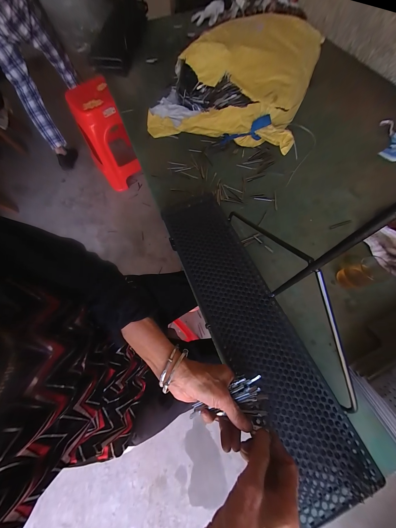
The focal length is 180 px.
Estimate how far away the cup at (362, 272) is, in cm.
41.7
